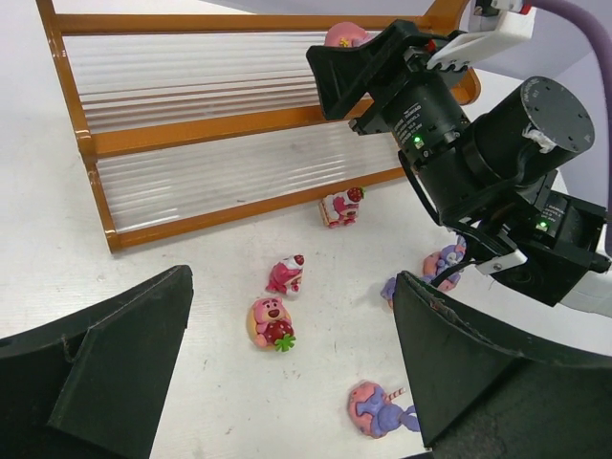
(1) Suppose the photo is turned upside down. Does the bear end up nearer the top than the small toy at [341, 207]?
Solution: yes
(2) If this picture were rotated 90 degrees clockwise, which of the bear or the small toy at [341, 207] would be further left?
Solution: the bear
